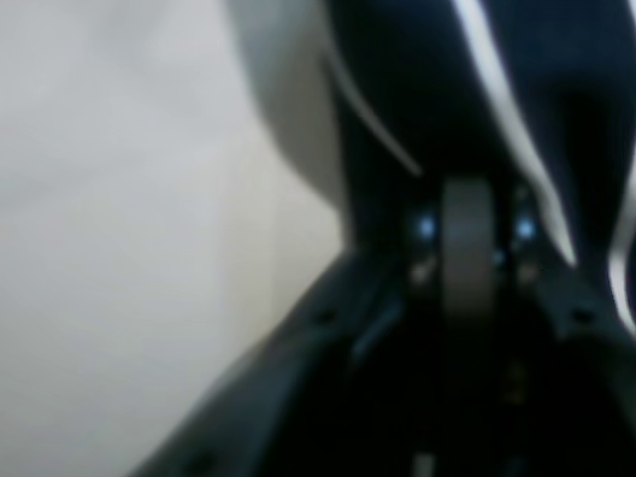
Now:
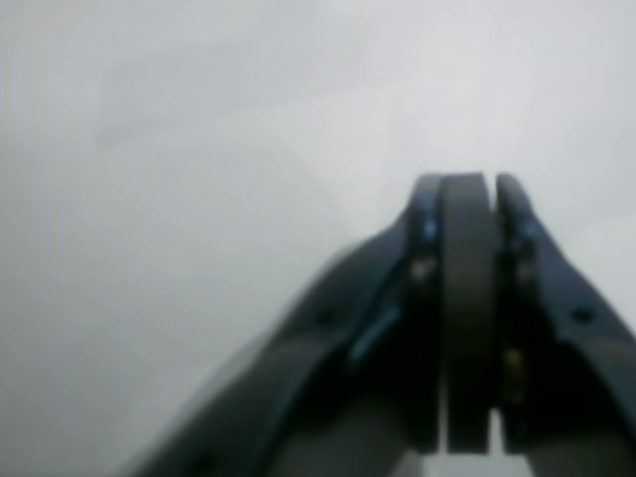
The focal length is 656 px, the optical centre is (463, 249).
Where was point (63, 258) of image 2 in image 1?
out of view
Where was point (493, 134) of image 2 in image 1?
[196, 372]
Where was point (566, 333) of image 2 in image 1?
on the gripper
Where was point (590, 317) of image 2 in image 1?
on the gripper
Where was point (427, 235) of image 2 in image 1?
on the gripper
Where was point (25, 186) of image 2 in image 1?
out of view
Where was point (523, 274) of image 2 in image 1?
on the gripper
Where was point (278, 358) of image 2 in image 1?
on the gripper
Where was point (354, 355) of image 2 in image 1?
on the gripper
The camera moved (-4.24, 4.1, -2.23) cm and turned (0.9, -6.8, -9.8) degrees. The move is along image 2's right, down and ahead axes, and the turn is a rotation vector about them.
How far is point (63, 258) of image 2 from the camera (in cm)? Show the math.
In image 1: out of view, so can't triangulate
Depth by eye ≈ 12.2 cm
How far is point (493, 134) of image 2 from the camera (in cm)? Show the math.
In image 1: (196, 372)
Lens distortion: small
Corrected for the turn = (196, 372) rotated by (-0.9, 6.8, 9.8) degrees = (265, 338)
Shift in x = 265 − 493 = -228 px
Pixels from centre = 265 − 463 = -198 px
Depth = (focal length × move right − pixels from centre × move ahead) / shift = (656 × (-4.24) − (-198) × (-2.23)) / (-228) = (-2781.44 − 441.54) / (-228) = -3222.98 / (-228) = 14.1 cm
